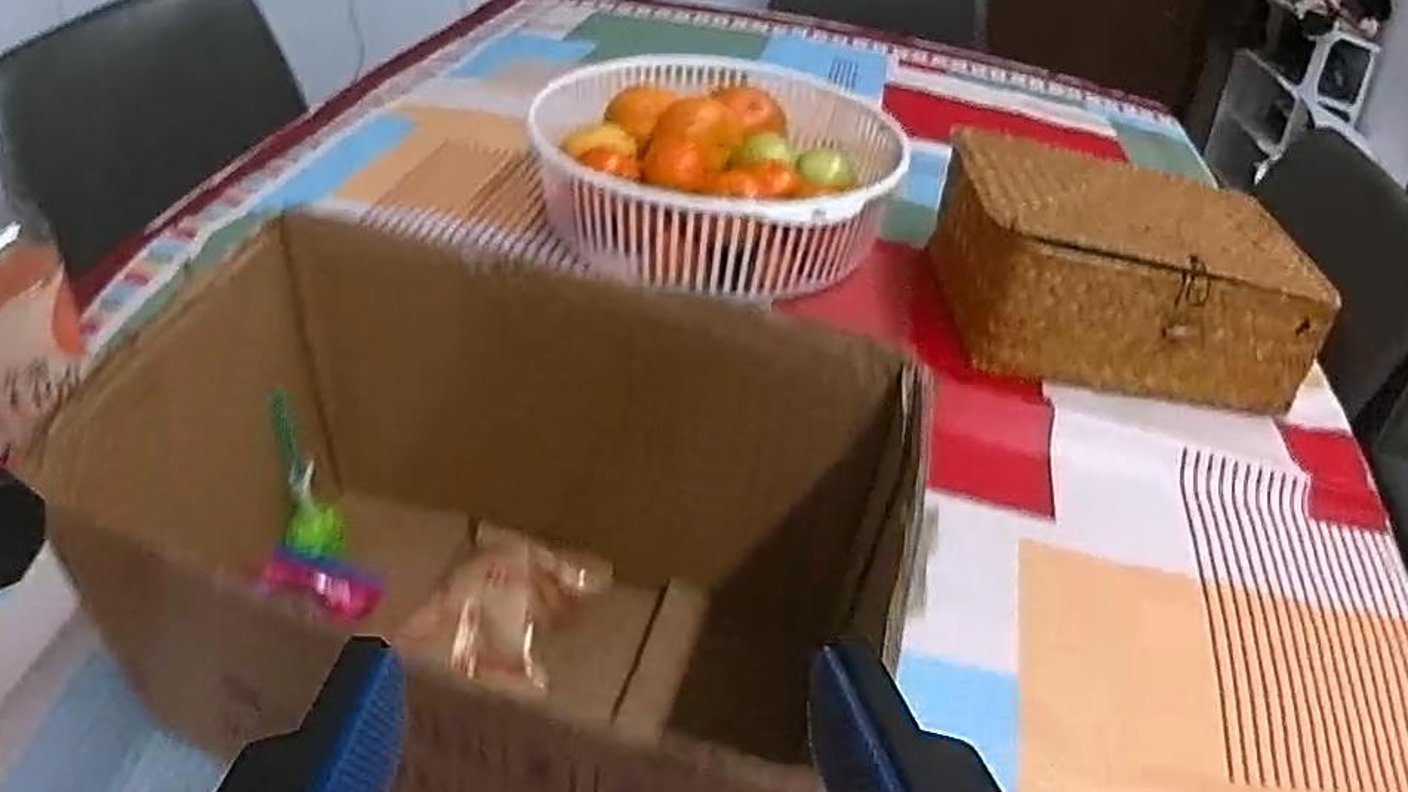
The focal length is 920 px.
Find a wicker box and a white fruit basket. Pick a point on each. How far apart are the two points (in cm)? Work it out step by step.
Wicker box: pixel (1108, 276), depth: about 45.3 cm
White fruit basket: pixel (738, 249), depth: about 51.7 cm
Offset in the image plane: about 20.5 cm
Depth offset = 51.7 - 45.3 = 6.4 cm
Distance = sqrt(offset in the image plane^2 + depth offset^2) = sqrt(20.5^2 + 6.4^2) = 21.5 cm
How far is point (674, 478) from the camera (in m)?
0.323
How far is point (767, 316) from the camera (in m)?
0.272
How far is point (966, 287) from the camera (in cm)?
52.3
